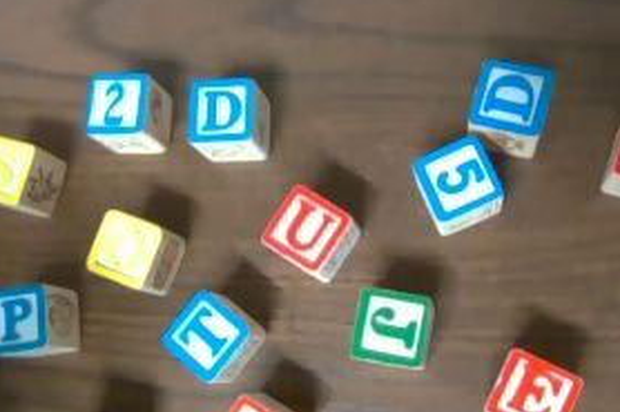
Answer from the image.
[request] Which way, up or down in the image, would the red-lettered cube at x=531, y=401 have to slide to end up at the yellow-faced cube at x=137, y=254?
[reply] up
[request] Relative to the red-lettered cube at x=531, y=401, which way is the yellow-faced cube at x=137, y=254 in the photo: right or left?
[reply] left
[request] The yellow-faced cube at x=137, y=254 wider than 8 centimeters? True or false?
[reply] false
